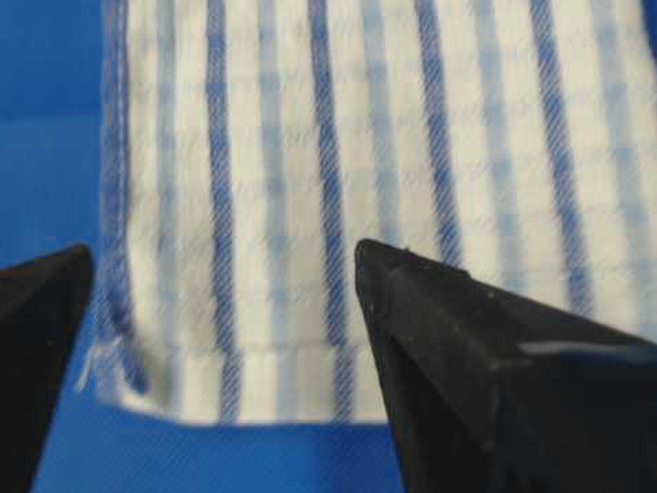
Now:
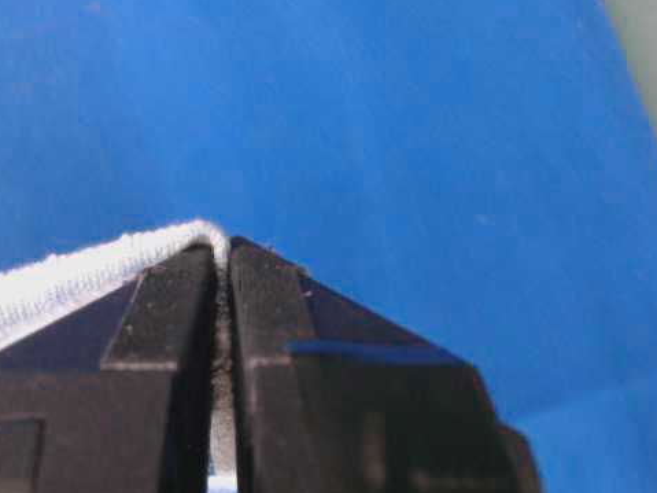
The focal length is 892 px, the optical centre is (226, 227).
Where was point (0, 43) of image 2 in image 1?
out of view
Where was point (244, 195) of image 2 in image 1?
out of view
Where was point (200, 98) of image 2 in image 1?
out of view
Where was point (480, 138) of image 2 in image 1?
out of view
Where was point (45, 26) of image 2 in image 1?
out of view
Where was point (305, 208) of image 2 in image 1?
out of view
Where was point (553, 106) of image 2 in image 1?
out of view
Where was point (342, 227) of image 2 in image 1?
out of view
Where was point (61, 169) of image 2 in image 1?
out of view
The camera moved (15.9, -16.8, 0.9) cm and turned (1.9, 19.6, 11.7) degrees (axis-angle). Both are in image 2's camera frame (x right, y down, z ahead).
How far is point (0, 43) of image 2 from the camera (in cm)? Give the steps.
Same point in image 1: out of view, so can't triangulate
Estimated depth ~ 28.2 cm
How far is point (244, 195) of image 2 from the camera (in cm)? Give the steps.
Same point in image 1: out of view, so can't triangulate
Estimated depth ~ 27.7 cm
